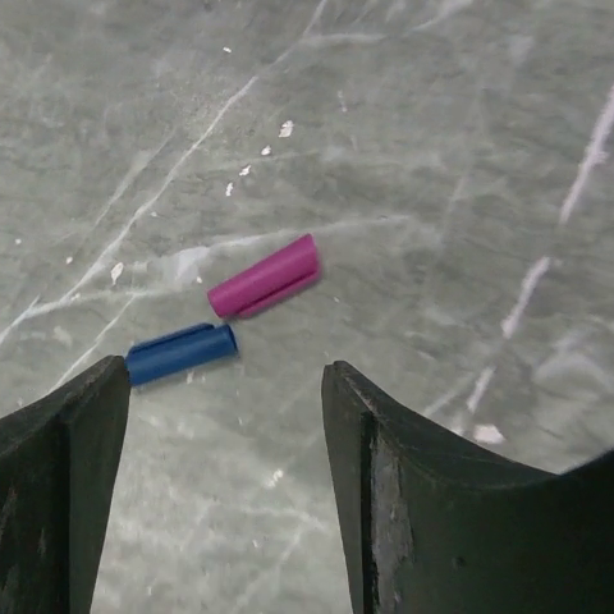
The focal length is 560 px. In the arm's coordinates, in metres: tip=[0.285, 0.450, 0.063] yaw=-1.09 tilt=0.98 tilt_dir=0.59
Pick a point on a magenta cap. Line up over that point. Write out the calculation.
Magenta cap: at (283, 274)
Where the gripper would land: (254, 370)
Gap right in the image ~ 0.012 m
Gap up in the image ~ 0.033 m
Image right, in the arm's axes = (cos(yaw), sin(yaw)) = (cos(-1.09), sin(-1.09)) = (0.462, -0.887)
Image up, in the arm's axes = (-sin(yaw), cos(yaw)) = (0.887, 0.462)
Move = gap right * image right + gap up * image up = 0.012 * (0.462, -0.887) + 0.033 * (0.887, 0.462) = (0.035, 0.005) m
Target = tip + move = (0.285, 0.450) + (0.035, 0.005) = (0.320, 0.455) m
Distance to move = sqrt(0.035**2 + 0.005**2) = 0.035 m
Already lined up (within 0.02 m)? 0.035 >= 0.02, so no
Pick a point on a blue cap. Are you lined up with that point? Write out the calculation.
Blue cap: at (201, 344)
Where the gripper would land: (254, 370)
Gap right in the image ~ -0.018 m
Gap up in the image ~ 0.009 m
Image right, in the arm's axes = (cos(yaw), sin(yaw)) = (cos(-1.09), sin(-1.09)) = (0.462, -0.887)
Image up, in the arm's axes = (-sin(yaw), cos(yaw)) = (0.887, 0.462)
Move = gap right * image right + gap up * image up = -0.018 * (0.462, -0.887) + 0.009 * (0.887, 0.462) = (0.000, 0.020) m
Target = tip + move = (0.285, 0.450) + (0.000, 0.020) = (0.285, 0.470) m
Distance to move = sqrt(0.000**2 + 0.020**2) = 0.02000 m
Lined up (within 0.02 m)? 0.02000 >= 0.02, so no
